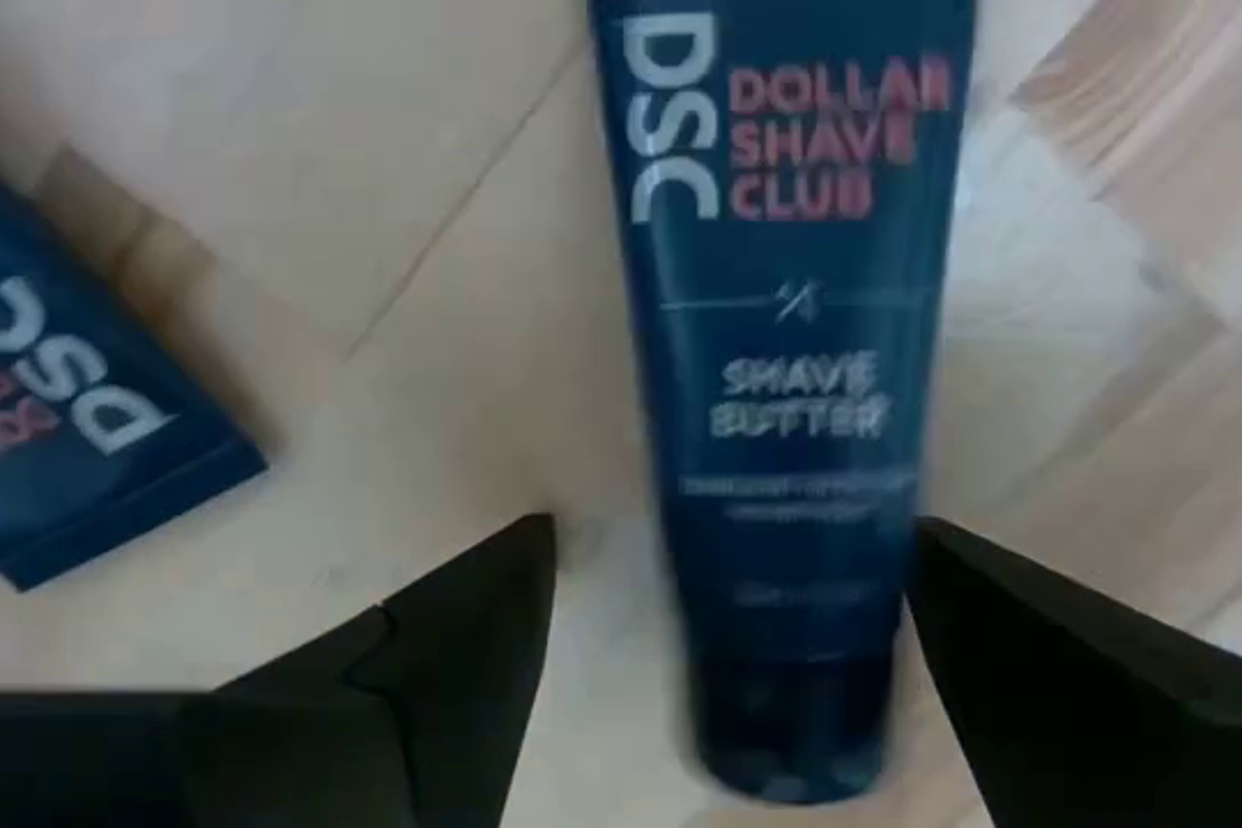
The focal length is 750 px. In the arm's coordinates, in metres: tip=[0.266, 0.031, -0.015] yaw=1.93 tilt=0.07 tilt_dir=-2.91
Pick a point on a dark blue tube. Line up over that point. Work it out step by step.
Dark blue tube: at (780, 394)
Going straight down, the gripper lands at: (731, 543)
Offset right in the image: about 0.004 m
Offset up in the image: about 0.026 m
Image right, in the arm's axes = (cos(yaw), sin(yaw)) = (cos(1.93), sin(1.93)) = (-0.352, 0.936)
Image up, in the arm's axes = (-sin(yaw), cos(yaw)) = (-0.936, -0.352)
Move = offset right * image right + offset up * image up = 0.004 * (-0.352, 0.936) + 0.026 * (-0.936, -0.352) = (-0.026, -0.005) m
New position = tip + move = (0.266, 0.031) + (-0.026, -0.005) = (0.240, 0.026) m
Distance to move = sqrt((-0.026)^2 + (-0.005)^2) = 0.026 m
Lined up before moving (within 0.02 m)? 0.026 >= 0.02, so no
